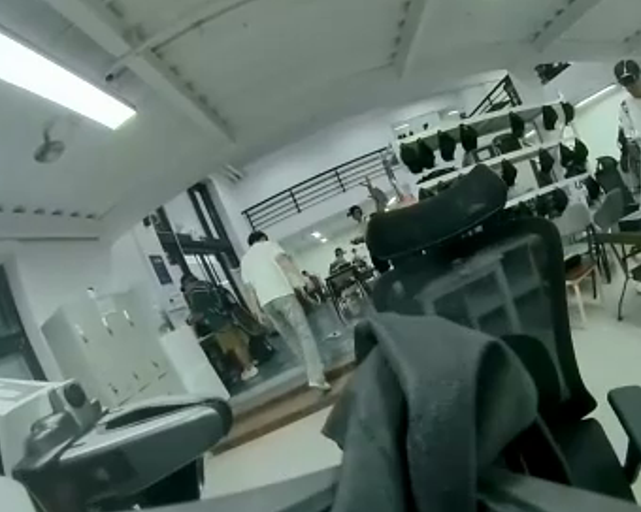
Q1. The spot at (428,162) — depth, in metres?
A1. Approximately 2.256 metres

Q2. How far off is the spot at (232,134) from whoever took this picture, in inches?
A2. Approximately 118.5 inches

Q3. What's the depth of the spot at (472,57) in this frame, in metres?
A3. Approximately 2.747 metres

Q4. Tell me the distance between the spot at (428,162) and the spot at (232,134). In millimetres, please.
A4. Approximately 1978 millimetres

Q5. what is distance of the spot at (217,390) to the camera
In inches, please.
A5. Approximately 126.3 inches

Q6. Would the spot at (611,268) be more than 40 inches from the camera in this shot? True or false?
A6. True

